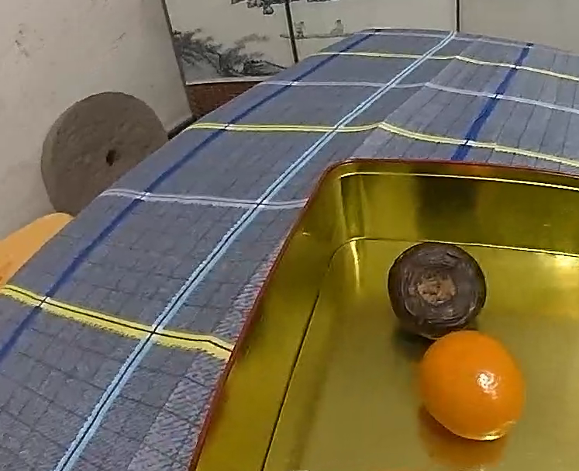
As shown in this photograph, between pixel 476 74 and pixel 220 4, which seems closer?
pixel 476 74

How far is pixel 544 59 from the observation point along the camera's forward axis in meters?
0.48

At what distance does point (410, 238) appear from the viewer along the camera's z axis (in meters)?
0.23

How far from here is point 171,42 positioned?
5.413 ft

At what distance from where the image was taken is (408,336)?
0.627ft

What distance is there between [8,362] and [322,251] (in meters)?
0.19

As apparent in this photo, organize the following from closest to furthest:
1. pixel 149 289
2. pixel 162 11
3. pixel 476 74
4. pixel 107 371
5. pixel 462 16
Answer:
pixel 107 371 → pixel 149 289 → pixel 476 74 → pixel 462 16 → pixel 162 11

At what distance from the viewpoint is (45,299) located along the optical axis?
0.28 m

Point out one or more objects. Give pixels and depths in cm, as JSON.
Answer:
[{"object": "round stone disc", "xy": [104, 148], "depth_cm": 145.3}, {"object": "dark brown fruit", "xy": [437, 299], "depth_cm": 17.7}]

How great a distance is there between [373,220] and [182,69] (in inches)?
64.22

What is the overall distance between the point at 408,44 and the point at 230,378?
0.54 metres

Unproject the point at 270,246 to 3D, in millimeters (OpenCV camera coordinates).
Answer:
(-10, 6, 258)

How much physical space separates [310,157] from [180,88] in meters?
1.55

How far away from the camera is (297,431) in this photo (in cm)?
16.5

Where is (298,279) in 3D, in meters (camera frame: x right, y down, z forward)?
(0.004, 0.017, 0.188)

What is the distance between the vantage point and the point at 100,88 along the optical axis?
4.870ft

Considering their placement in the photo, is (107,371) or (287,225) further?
(287,225)

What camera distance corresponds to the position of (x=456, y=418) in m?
0.14
